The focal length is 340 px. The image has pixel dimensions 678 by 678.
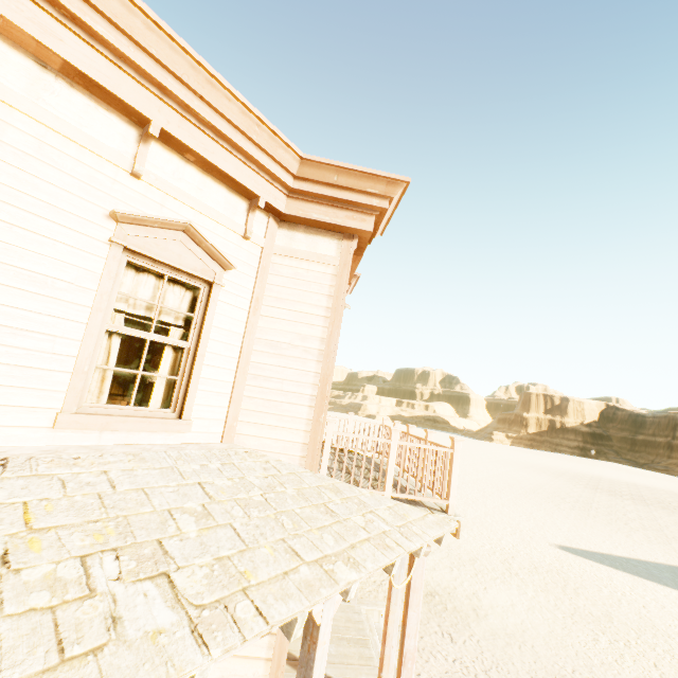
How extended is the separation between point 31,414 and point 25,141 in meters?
2.33

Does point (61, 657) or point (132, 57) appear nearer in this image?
point (61, 657)

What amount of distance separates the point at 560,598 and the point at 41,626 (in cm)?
1346

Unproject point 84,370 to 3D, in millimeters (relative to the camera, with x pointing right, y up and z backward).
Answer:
(-2396, -294, -3188)

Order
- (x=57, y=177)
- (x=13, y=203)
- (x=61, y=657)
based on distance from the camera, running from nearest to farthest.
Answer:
(x=61, y=657) < (x=13, y=203) < (x=57, y=177)

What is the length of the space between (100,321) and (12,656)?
254 centimetres

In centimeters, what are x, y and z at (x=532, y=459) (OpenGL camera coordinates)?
(3406, -2118, -5972)

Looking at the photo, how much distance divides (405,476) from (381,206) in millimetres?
5045

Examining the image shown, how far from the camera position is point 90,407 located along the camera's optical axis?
10.8 feet

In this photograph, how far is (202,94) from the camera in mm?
3641

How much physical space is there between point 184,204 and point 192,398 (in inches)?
89.3

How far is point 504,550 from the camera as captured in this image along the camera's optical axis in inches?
529

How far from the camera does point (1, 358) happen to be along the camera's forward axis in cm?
278

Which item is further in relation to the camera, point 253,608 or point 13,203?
point 13,203

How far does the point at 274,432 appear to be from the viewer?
455cm

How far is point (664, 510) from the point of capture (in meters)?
29.0

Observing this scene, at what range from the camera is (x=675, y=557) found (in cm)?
1605

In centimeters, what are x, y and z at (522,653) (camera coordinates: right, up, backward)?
(402, -687, -742)

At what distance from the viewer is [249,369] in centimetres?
464

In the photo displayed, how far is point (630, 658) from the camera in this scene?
7.85 m

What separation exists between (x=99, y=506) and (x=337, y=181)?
176 inches

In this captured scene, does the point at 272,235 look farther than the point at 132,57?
Yes

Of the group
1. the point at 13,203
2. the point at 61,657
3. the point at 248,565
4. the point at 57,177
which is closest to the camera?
the point at 61,657
